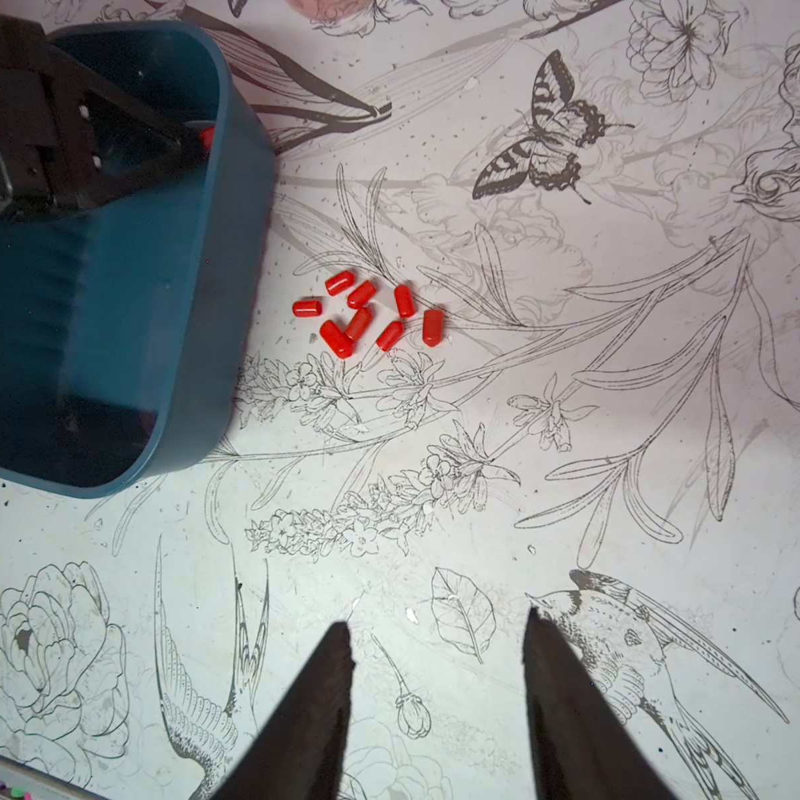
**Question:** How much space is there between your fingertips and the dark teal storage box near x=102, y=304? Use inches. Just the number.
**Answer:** 13.7

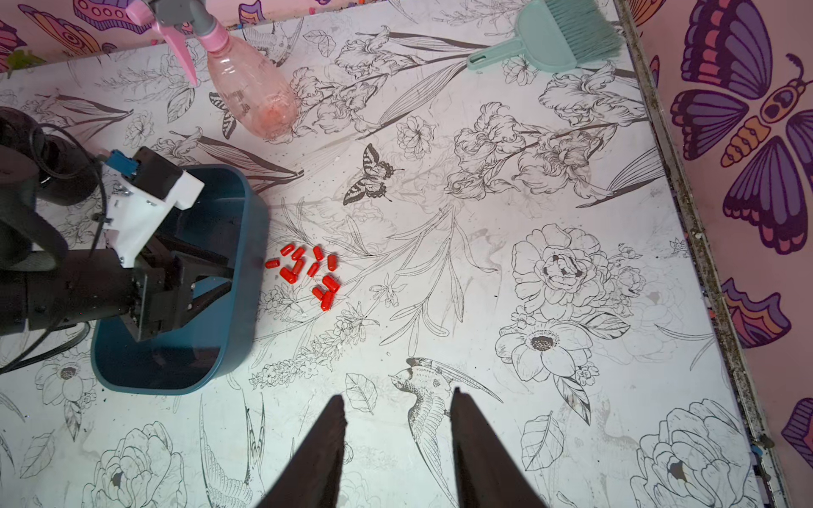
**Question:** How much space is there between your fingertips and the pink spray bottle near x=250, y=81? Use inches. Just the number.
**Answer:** 15.8

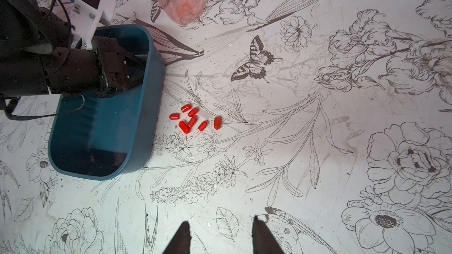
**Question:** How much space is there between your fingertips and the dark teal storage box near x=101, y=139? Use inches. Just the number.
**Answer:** 13.8

